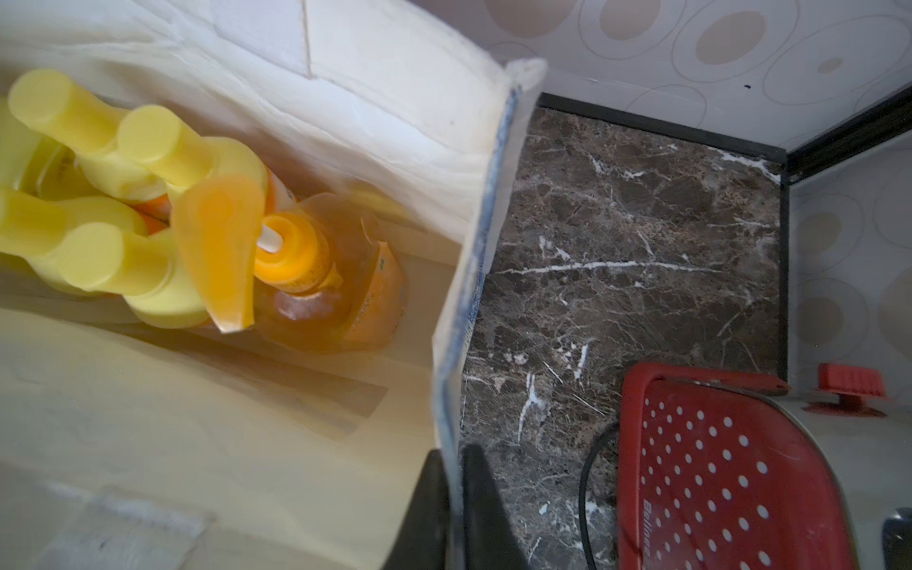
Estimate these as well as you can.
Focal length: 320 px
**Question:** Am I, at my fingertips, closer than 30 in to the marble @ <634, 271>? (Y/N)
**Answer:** Y

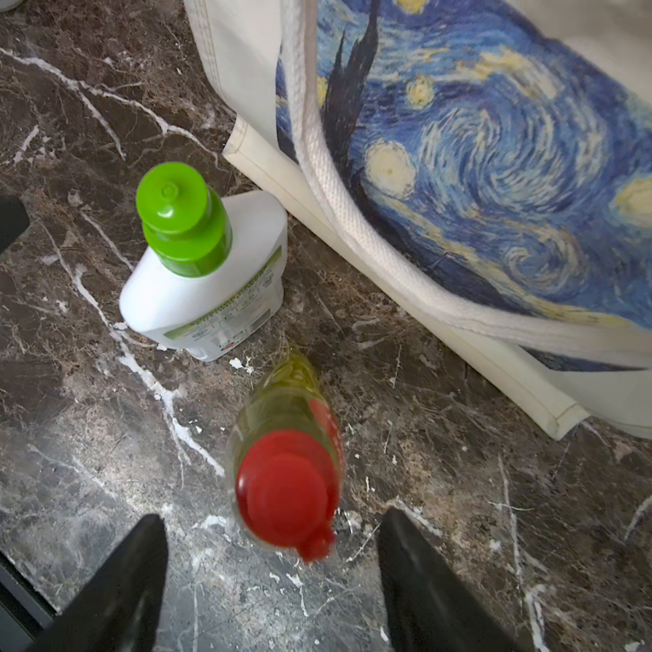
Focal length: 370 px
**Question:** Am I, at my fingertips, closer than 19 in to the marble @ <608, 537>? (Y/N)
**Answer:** Y

